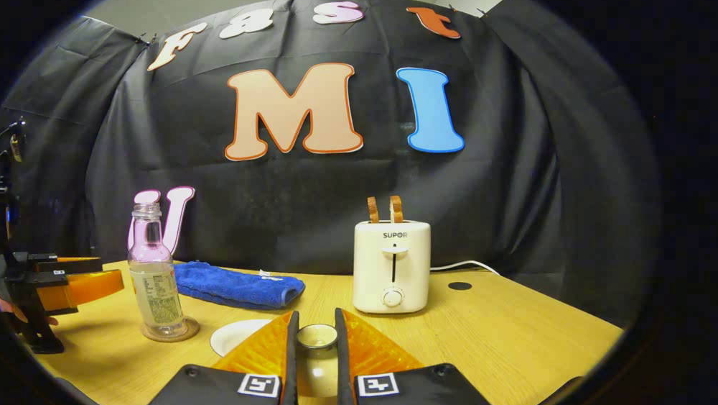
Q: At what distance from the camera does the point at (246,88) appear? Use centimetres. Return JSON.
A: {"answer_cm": 58.6}
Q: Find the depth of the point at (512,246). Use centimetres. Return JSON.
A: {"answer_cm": 56.2}
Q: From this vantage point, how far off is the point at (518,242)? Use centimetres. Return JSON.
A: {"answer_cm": 55.5}
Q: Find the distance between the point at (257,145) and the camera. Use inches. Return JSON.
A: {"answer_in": 23.3}
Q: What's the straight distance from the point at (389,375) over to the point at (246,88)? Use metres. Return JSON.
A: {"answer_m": 0.797}
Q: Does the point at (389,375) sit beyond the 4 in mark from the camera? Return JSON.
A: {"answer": false}
